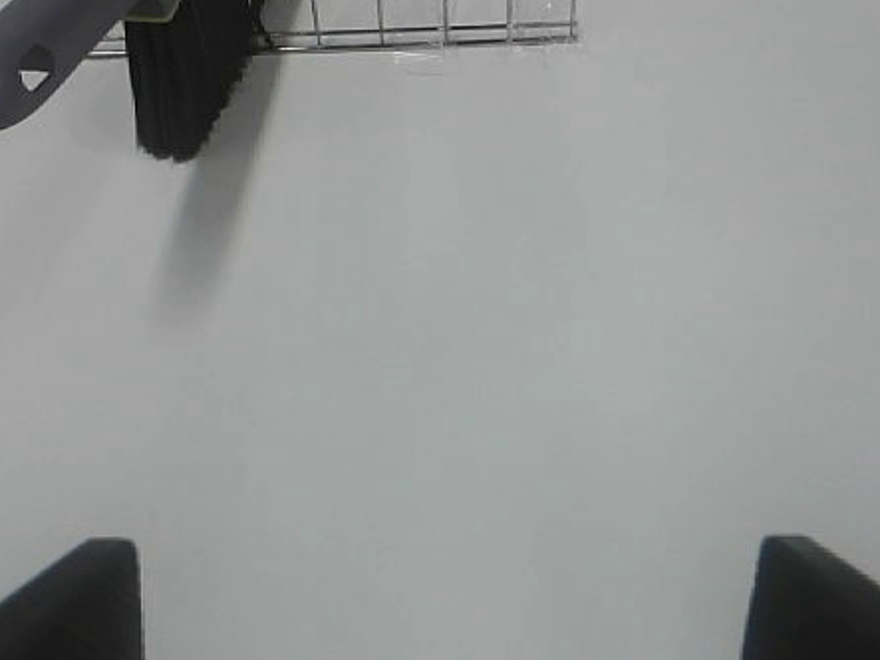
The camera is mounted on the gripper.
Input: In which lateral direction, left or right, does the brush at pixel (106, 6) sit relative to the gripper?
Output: left
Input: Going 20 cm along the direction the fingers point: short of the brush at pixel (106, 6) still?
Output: Yes.
